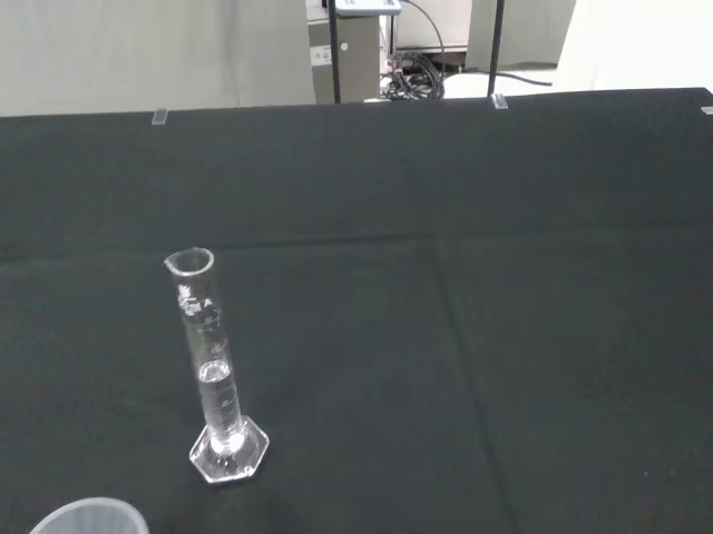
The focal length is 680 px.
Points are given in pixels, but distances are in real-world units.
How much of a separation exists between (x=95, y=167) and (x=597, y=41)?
108.1cm

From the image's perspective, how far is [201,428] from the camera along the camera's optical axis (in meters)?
0.57

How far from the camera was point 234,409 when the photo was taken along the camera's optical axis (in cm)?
50.8

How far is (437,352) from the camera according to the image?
631 mm

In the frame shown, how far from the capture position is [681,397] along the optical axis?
590mm

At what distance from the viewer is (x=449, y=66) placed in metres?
2.67

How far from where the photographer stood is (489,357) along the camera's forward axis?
2.054 ft

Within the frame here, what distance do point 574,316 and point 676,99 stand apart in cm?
53.7

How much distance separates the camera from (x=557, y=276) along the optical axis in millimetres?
714

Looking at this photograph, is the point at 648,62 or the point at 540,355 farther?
the point at 648,62

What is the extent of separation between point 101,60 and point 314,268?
1482mm

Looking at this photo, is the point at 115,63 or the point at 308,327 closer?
the point at 308,327

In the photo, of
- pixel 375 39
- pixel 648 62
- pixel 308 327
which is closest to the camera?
pixel 308 327

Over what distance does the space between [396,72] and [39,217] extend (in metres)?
2.01

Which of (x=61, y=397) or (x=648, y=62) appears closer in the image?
(x=61, y=397)

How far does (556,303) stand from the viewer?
0.68m

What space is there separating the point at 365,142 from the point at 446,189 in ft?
0.50

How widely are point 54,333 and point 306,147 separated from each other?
0.41 meters

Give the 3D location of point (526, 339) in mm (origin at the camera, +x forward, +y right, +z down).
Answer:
(643, 157, 68)

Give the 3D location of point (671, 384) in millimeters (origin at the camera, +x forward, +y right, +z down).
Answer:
(601, 272, 102)

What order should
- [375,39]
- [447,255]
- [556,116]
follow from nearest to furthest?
[447,255]
[556,116]
[375,39]

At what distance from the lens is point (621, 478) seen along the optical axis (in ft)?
1.73

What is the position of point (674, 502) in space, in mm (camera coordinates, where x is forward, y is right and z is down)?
(513, 235, 176)
